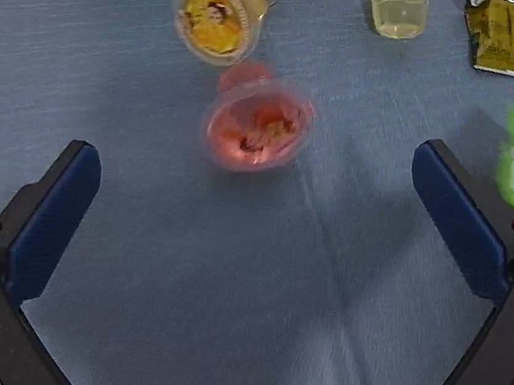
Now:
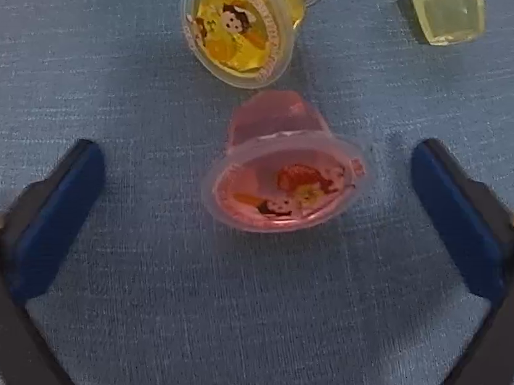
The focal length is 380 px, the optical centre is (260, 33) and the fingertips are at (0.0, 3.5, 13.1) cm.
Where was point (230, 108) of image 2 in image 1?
[212, 80]
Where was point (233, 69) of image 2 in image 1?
[214, 51]
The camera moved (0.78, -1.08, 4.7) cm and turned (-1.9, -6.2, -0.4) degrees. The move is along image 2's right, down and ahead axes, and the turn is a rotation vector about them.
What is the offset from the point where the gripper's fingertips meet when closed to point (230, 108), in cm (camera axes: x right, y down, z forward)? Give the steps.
Same point in image 1: (212, 80)
Lens distortion: small
Corrected for the turn = (212, 80) rotated by (1.9, 6.2, 0.4) degrees = (253, 67)
Parallax in y = 67 - 108 = -41 px
Pixels from centre = 67 - 33 = 34 px
Depth = (focal length * move down - pixels from centre * move ahead) / parallax = (380 * (-1.08) - 34 * 4.7) / (-41) = (-410.4 - 159.8) / (-41) = -570.2 / (-41) = 13.9 cm
Right of the camera = (x - centre x) * depth / focal length = (230 - 260) * 13.9 / 380 = -1.1 cm
Down from the camera = (y - centre y) * depth / focal length = (108 - 33) * 13.9 / 380 = 2.7 cm
From the fingertips = (right, down, depth) - fingertips = (-1.1, 2.7, 13.9) - (0.0, 3.5, 13.1) = (-1.1, -0.8, 0.8) cm
Between the fingers? maybe
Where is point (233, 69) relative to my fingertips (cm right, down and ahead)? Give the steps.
Same point in image 1: (214, 51)
Lens distortion: small
Corrected for the turn = (214, 51) rotated by (1.9, 6.2, 0.4) degrees = (255, 38)
Parallax in y = 38 - 69 = -31 px
Pixels from centre = 38 - 33 = 5 px
Depth = (focal length * move down - pixels from centre * move ahead) / parallax = (380 * (-1.08) - 5 * 4.7) / (-31) = (-410.4 - 23.5) / (-31) = -433.9 / (-31) = 14.0 cm
Right of the camera = (x - centre x) * depth / focal length = (233 - 260) * 14.0 / 380 = -1.0 cm
Down from the camera = (y - centre y) * depth / focal length = (69 - 33) * 14.0 / 380 = 1.3 cm
From the fingertips = (right, down, depth) - fingertips = (-1.0, 1.3, 14.0) - (0.0, 3.5, 13.1) = (-1.0, -2.2, 0.9) cm
Between the fingers? maybe
